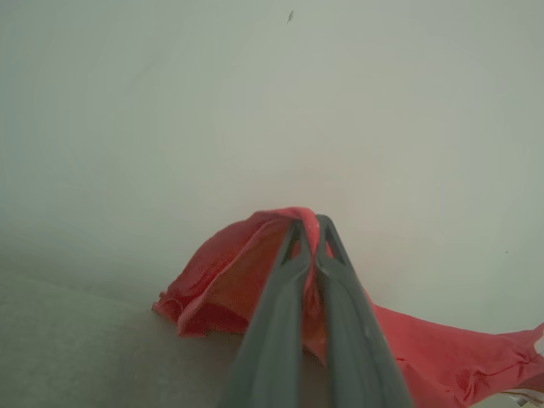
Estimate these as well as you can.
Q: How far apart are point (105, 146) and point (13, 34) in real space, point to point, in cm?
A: approximately 11.3 cm
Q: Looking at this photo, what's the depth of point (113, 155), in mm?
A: approximately 295 mm
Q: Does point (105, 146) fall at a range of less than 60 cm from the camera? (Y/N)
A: Y
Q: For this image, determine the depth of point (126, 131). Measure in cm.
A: approximately 28.9 cm
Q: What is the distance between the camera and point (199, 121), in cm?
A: approximately 29.8 cm
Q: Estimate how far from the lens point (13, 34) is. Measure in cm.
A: approximately 24.2 cm
